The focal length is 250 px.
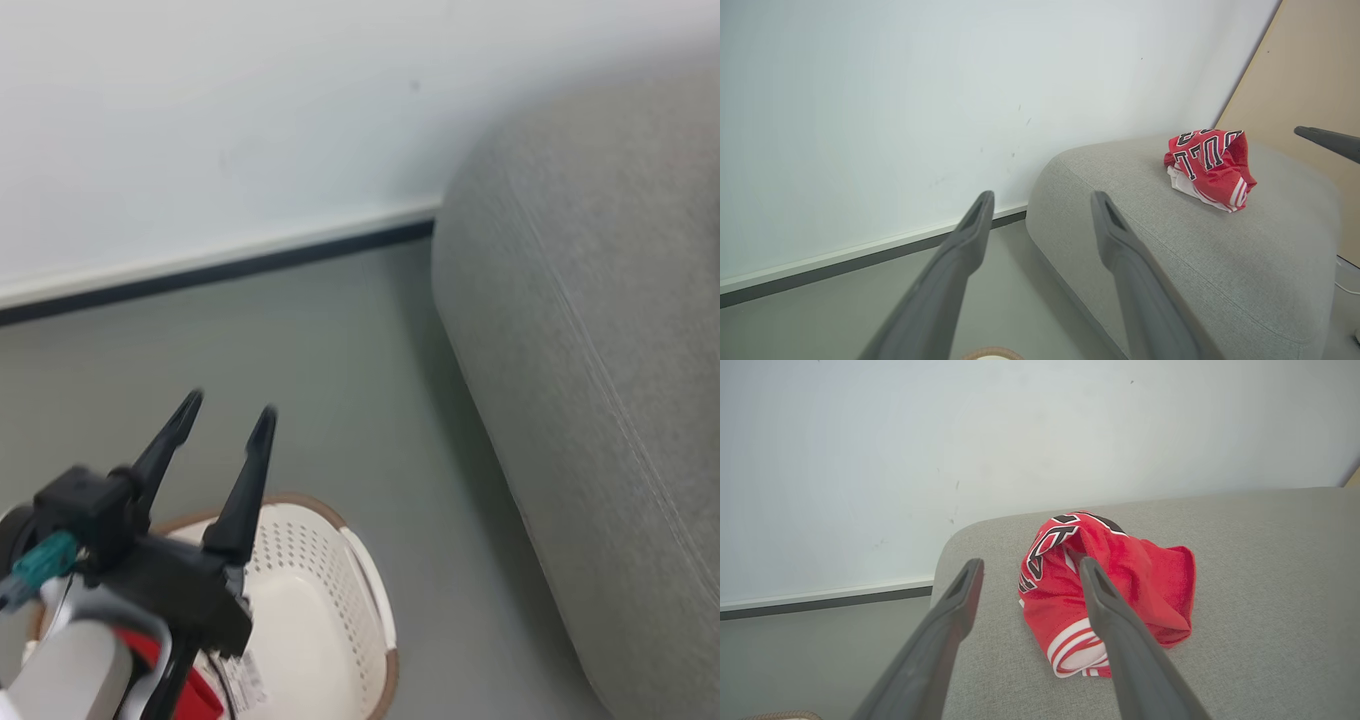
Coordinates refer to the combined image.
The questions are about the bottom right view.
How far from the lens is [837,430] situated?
445mm

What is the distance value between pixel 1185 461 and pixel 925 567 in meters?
0.714

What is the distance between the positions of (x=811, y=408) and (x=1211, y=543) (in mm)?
710

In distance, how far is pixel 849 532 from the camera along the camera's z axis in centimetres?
59.0

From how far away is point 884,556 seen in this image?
651mm

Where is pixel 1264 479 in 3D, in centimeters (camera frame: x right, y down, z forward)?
(58.4, -20.7, 61.2)

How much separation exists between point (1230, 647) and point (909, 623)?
0.674m

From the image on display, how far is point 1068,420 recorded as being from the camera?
48.2 cm

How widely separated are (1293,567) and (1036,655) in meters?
0.364

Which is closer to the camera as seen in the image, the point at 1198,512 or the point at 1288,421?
the point at 1198,512

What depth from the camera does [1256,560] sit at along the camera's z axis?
0.323 m

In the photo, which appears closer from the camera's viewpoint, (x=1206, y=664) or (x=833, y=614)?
(x=1206, y=664)

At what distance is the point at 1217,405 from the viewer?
0.483 meters

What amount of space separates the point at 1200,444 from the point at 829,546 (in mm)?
925

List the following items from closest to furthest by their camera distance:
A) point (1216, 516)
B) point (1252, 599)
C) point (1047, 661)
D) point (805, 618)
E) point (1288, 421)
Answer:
point (1047, 661) < point (1252, 599) < point (1216, 516) < point (1288, 421) < point (805, 618)

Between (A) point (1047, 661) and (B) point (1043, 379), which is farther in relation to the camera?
(B) point (1043, 379)

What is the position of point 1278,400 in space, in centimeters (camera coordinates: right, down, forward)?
(50.2, -33.5, 48.0)

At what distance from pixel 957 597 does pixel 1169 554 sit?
260 millimetres

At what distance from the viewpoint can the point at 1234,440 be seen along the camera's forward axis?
53.3 centimetres

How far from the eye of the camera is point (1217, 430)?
51.6cm

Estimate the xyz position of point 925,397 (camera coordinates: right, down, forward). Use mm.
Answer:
(-207, -291, 431)

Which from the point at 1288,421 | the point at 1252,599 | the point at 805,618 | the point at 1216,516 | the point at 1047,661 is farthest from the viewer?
the point at 805,618

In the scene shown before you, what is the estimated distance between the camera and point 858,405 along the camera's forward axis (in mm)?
425
